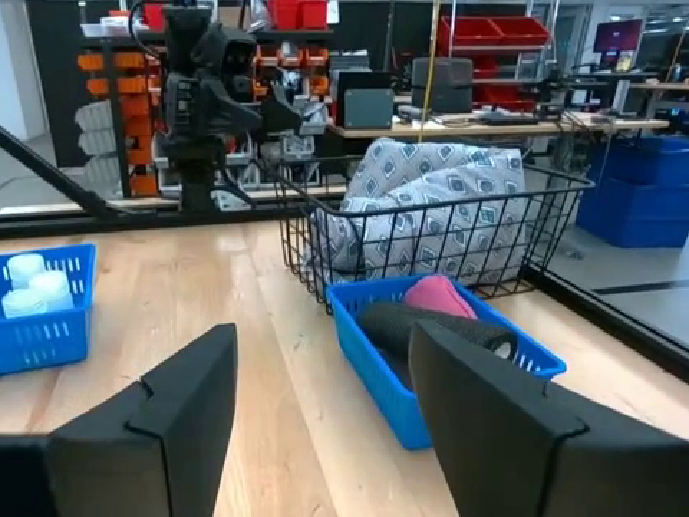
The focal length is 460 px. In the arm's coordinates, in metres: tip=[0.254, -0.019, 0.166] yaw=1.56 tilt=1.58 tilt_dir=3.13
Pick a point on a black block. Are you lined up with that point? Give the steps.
Black block: pixel (419, 333)
Where the gripper would land if lowered vertically: below the image
Gap right in the image ≈ 0.020 m
Gap up in the image ≈ -0.009 m, ignoring height (the point only appears above the landing spot because of the viewpoint)
Image right, in the arm's axes = (cos(yaw), sin(yaw)) = (cos(1.56), sin(1.56)) = (0.011, 1.000)
Image up, in the arm's axes = (-sin(yaw), cos(yaw)) = (-1.000, 0.011)
Move = gap right × image right + gap up × image up = 0.020 × (0.011, 1.000) + (-0.009) × (-1.000, 0.011) = (0.009, 0.020) m
Target = tip + move = (0.254, -0.019) + (0.009, 0.020) = (0.263, 0.001) m
Distance to move = √(0.009² + 0.020²) = 0.022 m
Lined up (within 0.02 m)? 0.022 ≥ 0.02, so no
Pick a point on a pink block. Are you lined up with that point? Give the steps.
Pink block: pixel (441, 293)
Where the gripper would land if lowered vertically: below the image
Gap right in the image ≈ 0.117 m
Gap up in the image ≈ 0.245 m
Image right, in the arm's axes = (cos(yaw), sin(yaw)) = (cos(1.56), sin(1.56)) = (0.011, 1.000)
Image up, in the arm's axes = (-sin(yaw), cos(yaw)) = (-1.000, 0.011)
Move = gap right × image right + gap up × image up = 0.117 × (0.011, 1.000) + 0.245 × (-1.000, 0.011) = (-0.244, 0.120) m
Target = tip + move = (0.254, -0.019) + (-0.244, 0.120) = (0.010, 0.101) m
Distance to move = √((-0.244)² + 0.120²) = 0.272 m
Lined up (within 0.02 m)? 0.272 ≥ 0.02, so no
